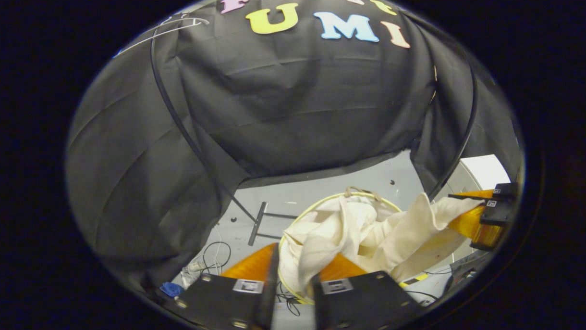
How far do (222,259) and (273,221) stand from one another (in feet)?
1.467

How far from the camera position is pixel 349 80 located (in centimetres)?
64.3

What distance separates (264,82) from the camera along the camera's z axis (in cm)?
68.9

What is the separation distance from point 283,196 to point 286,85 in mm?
766

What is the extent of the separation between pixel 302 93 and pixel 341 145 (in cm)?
44.5

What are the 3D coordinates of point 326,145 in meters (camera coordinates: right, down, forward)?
(0.214, -0.145, 0.958)

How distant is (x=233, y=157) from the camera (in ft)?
3.504

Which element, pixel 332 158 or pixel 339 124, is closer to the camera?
pixel 339 124

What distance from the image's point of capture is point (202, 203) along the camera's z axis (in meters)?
0.842

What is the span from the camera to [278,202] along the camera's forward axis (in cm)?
96.6

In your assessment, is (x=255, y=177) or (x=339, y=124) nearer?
(x=339, y=124)

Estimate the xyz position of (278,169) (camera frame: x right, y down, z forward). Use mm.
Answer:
(-109, 34, 1134)

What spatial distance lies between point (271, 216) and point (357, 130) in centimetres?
80.4

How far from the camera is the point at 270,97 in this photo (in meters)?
0.747

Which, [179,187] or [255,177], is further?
[255,177]

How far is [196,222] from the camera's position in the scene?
793mm

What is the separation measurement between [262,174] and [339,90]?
0.867 metres

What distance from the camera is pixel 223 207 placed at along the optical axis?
99.7cm

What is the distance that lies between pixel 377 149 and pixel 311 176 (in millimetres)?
528

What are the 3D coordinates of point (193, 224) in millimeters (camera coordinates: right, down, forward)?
(-643, 437, 772)

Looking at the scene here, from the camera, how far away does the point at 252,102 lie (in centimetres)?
76.9
